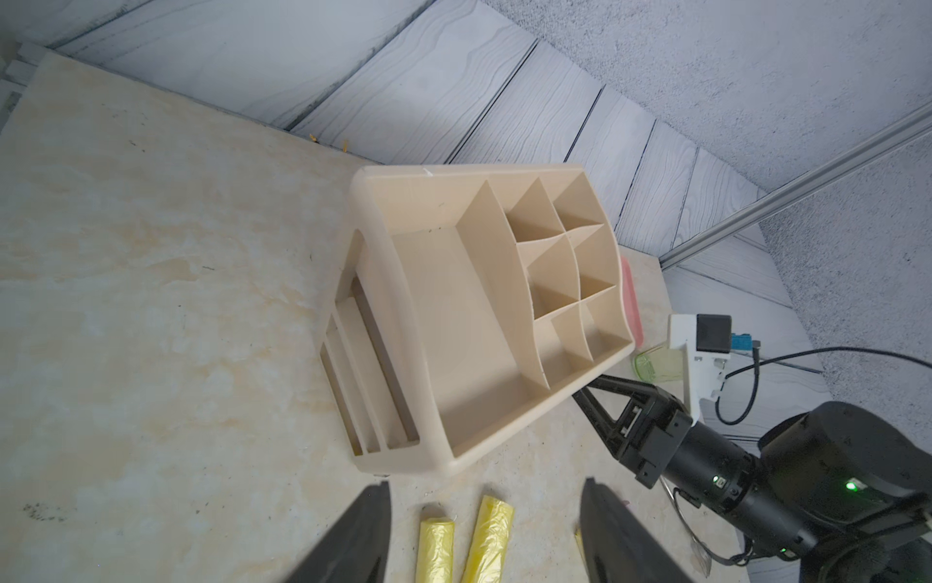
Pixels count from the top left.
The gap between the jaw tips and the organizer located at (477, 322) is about 15 cm.
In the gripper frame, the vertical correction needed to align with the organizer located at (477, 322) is 3 cm down.
